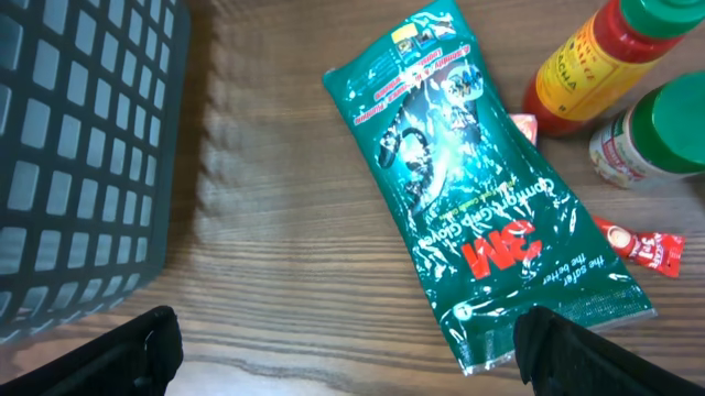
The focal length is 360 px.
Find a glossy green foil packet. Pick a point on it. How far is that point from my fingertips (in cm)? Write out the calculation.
Where the fingertips would meet: at (350, 325), depth ≈ 9.5 cm
Glossy green foil packet: at (474, 209), depth ≈ 28.5 cm
Ahead = object depth - fingertip depth = 28.5 - 9.5 = 19.0 cm
Right of the fingertips ≈ 9.7 cm
Down from the fingertips ≈ -2.5 cm
Total distance = sqrt(ahead^2 + right^2 + down^2) = sqrt(19.0^2 + 9.7^2 + (-2.5)^2) = 21.5 cm
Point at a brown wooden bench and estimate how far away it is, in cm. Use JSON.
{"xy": [277, 242], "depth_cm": 34.3}
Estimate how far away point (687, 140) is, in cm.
23.0
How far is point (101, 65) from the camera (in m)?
0.250
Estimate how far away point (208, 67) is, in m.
0.383
